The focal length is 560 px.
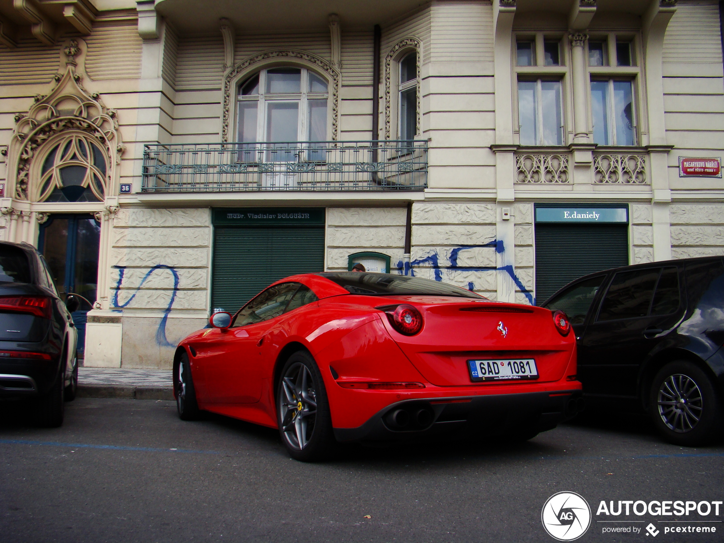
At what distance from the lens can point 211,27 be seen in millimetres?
12586

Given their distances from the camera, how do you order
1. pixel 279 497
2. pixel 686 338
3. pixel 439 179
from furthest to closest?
pixel 439 179
pixel 686 338
pixel 279 497

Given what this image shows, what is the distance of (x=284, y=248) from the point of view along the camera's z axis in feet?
38.5

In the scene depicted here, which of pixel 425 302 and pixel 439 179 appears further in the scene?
pixel 439 179

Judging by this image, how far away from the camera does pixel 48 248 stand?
41.5ft

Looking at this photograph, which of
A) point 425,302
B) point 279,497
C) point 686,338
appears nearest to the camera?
point 279,497

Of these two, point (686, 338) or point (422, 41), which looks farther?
point (422, 41)

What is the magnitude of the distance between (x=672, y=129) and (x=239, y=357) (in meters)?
10.2

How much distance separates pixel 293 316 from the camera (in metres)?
4.02

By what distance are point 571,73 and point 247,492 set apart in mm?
11042

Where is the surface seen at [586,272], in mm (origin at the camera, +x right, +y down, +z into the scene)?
(4410, 22, 10961)

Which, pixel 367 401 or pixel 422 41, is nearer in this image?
pixel 367 401

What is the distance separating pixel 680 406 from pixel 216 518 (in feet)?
11.8

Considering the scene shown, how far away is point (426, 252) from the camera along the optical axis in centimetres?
1078

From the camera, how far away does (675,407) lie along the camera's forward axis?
14.4 ft

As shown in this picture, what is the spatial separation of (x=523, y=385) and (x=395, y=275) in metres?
1.60

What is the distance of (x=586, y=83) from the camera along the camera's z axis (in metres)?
11.4

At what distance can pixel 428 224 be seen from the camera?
1086 centimetres

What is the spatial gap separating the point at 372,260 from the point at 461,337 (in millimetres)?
7890

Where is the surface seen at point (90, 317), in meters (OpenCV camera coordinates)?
(-5.68, 0.96, 11.67)

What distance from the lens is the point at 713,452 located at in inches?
160

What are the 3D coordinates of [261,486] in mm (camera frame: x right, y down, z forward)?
(-570, 1214, 3158)

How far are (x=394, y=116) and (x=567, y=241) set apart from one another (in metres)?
4.46
